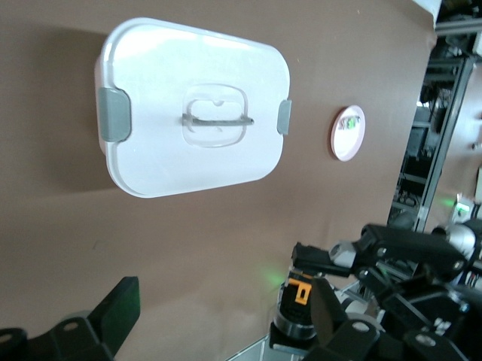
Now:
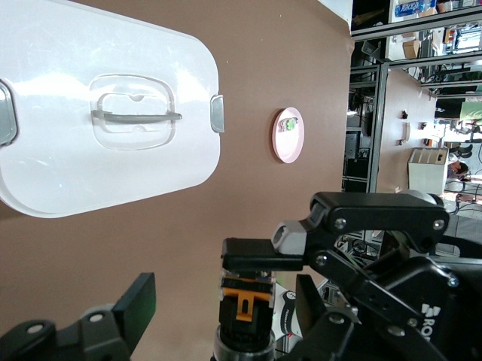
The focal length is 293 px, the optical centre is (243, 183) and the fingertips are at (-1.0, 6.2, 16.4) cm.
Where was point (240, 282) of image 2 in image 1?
[302, 277]
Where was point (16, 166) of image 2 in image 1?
[126, 157]
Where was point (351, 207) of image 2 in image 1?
[392, 243]
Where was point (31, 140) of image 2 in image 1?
[138, 137]
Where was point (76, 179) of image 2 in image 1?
[165, 169]
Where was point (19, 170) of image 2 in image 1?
[128, 160]
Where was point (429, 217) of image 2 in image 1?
[450, 260]
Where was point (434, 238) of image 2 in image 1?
[453, 274]
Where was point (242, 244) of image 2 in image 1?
[308, 252]
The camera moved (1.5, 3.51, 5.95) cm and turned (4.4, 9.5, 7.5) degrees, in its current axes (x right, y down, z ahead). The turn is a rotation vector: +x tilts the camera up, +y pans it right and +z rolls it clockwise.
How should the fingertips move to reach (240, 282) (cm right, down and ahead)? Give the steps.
In image 1: (302, 277)
Lens distortion: too large to triangulate
Depth by eye ~ 13.8 cm
Right of the camera = (x - centre x) * depth / focal length = (240 - 243) * 13.8 / 293 = -0.1 cm
Down from the camera = (y - centre y) * depth / focal length = (282 - 183) * 13.8 / 293 = 4.7 cm
Offset = (right, down, depth) - fingertips = (-0.1, 4.7, 13.8) - (-1.0, 6.2, 16.4) = (0.9, -1.5, -2.6) cm
Between the fingers? maybe
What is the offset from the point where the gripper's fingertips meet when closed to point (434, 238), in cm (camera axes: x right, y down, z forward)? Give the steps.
In image 1: (453, 274)
Lens distortion: small
Corrected for the turn = (453, 274) rotated by (-4.4, -9.5, -7.5) degrees = (401, 266)
Parallax in x = 401 - 434 = -33 px
Pixels from centre = 401 - 243 = 158 px
Depth = (focal length * move right - pixels from centre * move ahead) / parallax = (293 * 1.5 - 158 * 5.95) / (-33) = (439.5 - 940.1) / (-33) = -500.6 / (-33) = 15.2 cm
Right of the camera ~ 10.1 cm
Down from the camera ~ 2.9 cm
Offset = (right, down, depth) - fingertips = (10.1, 2.9, 15.2) - (-1.0, 6.2, 16.4) = (11.1, -3.3, -1.2) cm
Between the fingers? no
